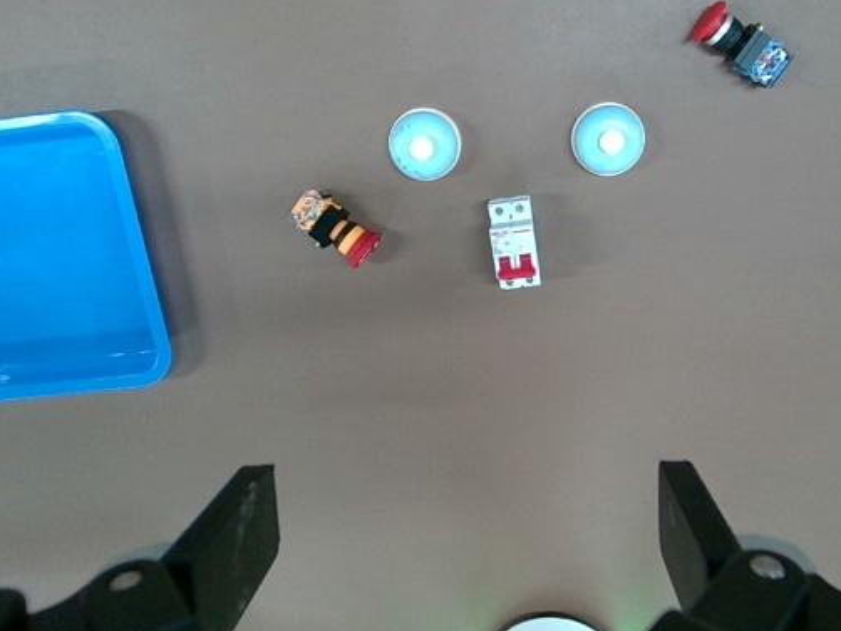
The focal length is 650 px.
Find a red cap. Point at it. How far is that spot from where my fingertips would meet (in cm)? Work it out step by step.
Where the fingertips would meet: pixel (466, 474), depth ≈ 16.4 cm
Red cap: pixel (716, 14), depth ≈ 52.2 cm
Forward = object depth − fingertip depth = 52.2 − 16.4 = 35.8 cm
Right of the fingertips ≈ 17.8 cm
Down from the fingertips ≈ -24.1 cm
Straight-line distance = √(forward² + right² + down²) = √(35.8² + 17.8² + (-24.1)²) = 46.7 cm
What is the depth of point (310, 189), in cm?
59.9
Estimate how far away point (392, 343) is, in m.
0.633
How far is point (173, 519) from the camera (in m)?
0.692
